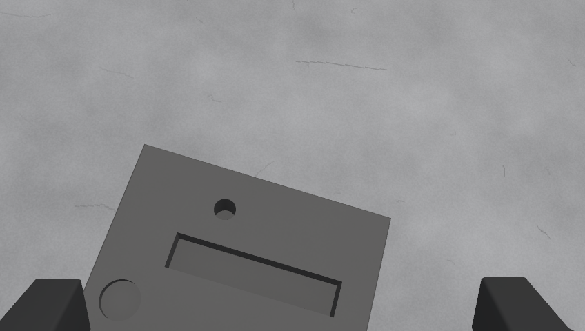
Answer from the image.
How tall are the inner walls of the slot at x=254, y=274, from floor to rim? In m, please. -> 0.010 m
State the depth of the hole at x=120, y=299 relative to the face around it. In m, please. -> 0.004 m
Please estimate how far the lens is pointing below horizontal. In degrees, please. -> 69 deg
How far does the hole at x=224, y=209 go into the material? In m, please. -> 0.016 m
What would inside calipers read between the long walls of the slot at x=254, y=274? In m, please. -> 0.013 m
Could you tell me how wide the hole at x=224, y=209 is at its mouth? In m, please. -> 0.008 m
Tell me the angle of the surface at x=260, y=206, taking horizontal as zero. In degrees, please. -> 0 deg
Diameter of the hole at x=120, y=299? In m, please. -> 0.014 m
